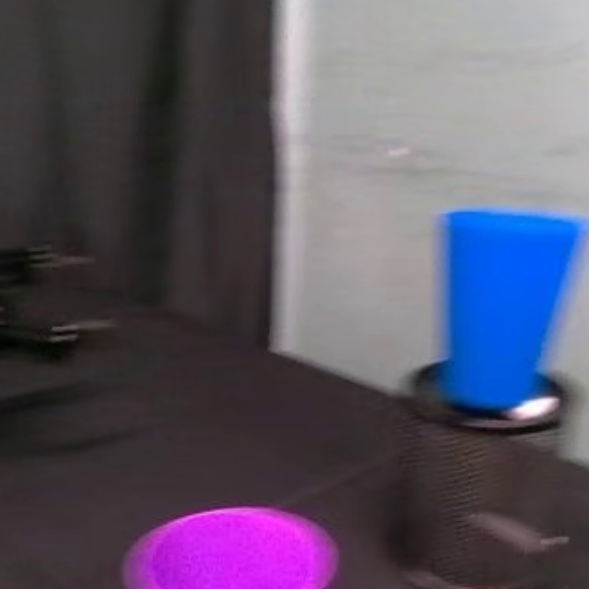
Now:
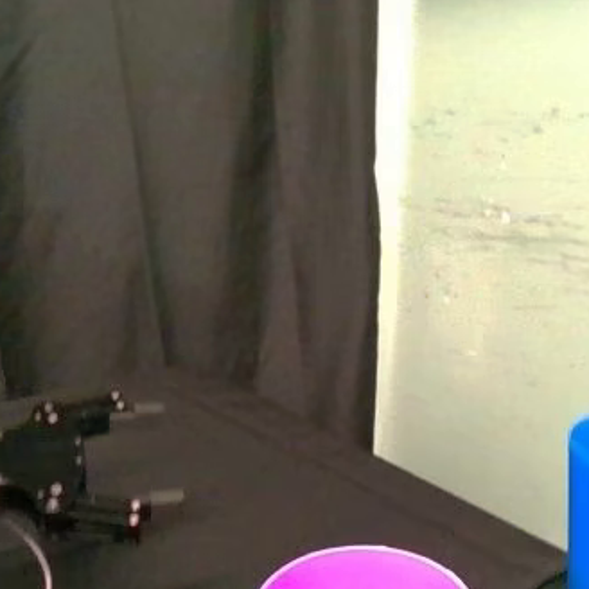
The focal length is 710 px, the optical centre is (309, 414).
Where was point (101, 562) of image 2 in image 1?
[24, 420]
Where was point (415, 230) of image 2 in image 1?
[316, 167]
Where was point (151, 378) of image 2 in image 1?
[60, 295]
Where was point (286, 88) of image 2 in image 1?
[195, 19]
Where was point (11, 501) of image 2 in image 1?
out of view
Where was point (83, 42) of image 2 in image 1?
out of view
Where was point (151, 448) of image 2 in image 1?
hidden
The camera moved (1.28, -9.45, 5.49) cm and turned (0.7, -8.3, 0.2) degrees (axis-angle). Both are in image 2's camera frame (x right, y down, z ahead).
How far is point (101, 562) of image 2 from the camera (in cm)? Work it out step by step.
Match in image 1: (24, 420)
Lens distortion: small
Without the rotation = (24, 420) rotated by (-0.7, 8.3, -0.2) degrees = (138, 429)
Shift in y = 429 - 562 = -133 px
Pixels from centre = 429 - 414 = 15 px
Depth = (focal length × move down - pixels from centre × move ahead) / shift = (710 × (-9.45) - 15 × 5.49) / (-133) = (-6709.5 - 82.35) / (-133) = -6791.85 / (-133) = 51.1 cm
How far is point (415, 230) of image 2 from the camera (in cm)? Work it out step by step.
Match in image 1: (316, 167)
Lens distortion: small
Without the rotation = (316, 167) rotated by (-0.7, 8.3, -0.2) degrees = (419, 174)
Shift in y = 174 - 230 = -56 px
Pixels from centre = 174 - 414 = -240 px
Depth = (focal length × move down - pixels from centre × move ahead) / shift = (710 × (-9.45) - (-240) × 5.49) / (-56) = (-6709.5 - (-1317.6)) / (-56) = -5391.9 / (-56) = 96.3 cm
